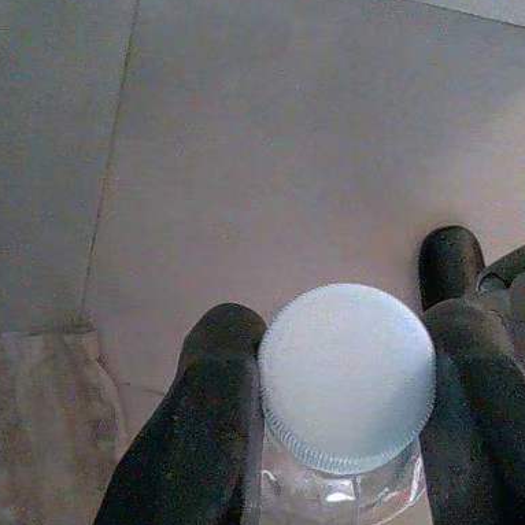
Would the white ribbed cap make it through a 4cm-wide passage? Yes.
please estimate depth for the white ribbed cap Around 8.3cm.
